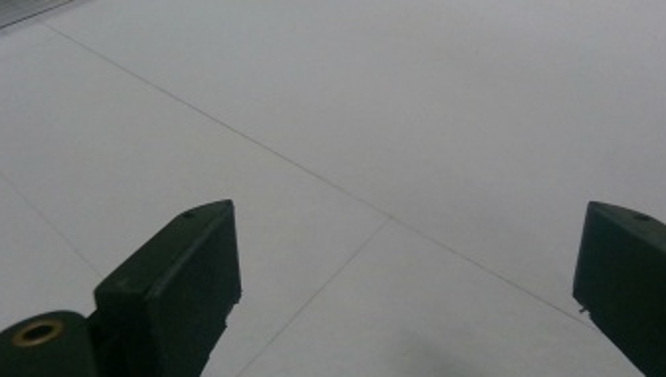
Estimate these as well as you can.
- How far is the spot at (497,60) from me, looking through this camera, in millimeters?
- About 254 millimeters.
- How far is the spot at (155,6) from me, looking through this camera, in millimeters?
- About 357 millimeters.
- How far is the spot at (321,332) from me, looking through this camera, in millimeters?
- About 149 millimeters.
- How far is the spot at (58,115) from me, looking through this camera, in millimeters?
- About 262 millimeters.
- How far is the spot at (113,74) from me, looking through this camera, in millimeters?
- About 289 millimeters.
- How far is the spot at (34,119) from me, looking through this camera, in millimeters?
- About 263 millimeters.
